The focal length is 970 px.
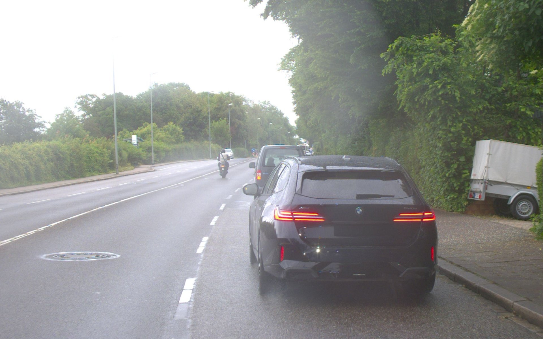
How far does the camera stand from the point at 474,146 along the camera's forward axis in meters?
21.9

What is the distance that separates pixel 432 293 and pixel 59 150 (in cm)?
4987

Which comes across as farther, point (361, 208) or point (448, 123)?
point (448, 123)

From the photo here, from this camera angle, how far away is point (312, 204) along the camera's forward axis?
30.1 feet

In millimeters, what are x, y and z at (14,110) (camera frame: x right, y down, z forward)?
(-17175, -3711, 65167)

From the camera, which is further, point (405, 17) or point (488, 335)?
point (405, 17)

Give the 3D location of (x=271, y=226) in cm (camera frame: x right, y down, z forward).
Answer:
(2, 56, 912)

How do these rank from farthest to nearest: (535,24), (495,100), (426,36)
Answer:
1. (426,36)
2. (495,100)
3. (535,24)

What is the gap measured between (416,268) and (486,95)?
50.8ft

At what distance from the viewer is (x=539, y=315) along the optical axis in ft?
29.0

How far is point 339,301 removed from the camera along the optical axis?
9251 millimetres

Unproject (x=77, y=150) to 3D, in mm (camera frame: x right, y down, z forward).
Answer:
(-11791, -915, 59615)

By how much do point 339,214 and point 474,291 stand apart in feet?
4.84

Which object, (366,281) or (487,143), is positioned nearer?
(366,281)

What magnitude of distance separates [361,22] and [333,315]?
21.0 metres

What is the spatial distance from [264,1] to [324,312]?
81.7ft

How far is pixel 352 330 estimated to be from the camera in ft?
29.5

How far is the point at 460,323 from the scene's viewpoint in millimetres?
9112

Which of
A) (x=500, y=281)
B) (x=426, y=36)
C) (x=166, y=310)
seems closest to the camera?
(x=166, y=310)

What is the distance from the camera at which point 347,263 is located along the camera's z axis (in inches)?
360

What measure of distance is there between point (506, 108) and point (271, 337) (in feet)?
53.9

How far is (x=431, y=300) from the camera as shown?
9.20 meters

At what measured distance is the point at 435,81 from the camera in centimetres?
2224
